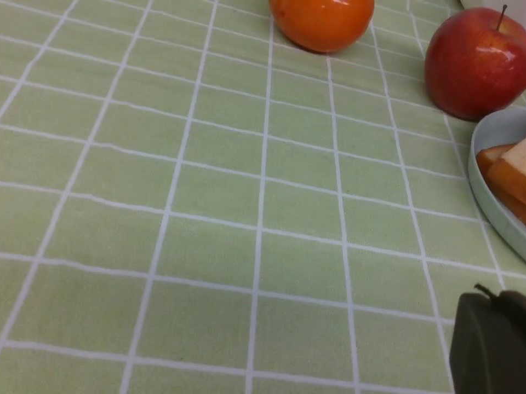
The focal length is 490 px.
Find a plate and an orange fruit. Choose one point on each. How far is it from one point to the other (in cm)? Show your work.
Plate: pixel (510, 123), depth ≈ 38.1 cm
Orange fruit: pixel (322, 25), depth ≈ 36.4 cm
Difference across the image ≈ 16.0 cm
Depth difference = 38.1 − 36.4 = 1.7 cm
Total distance = √(difference across the image² + depth difference²) = √(16.0² + 1.7²) = 16.1 cm
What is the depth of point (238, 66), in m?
0.353
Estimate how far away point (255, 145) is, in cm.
29.9
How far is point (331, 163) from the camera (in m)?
0.309
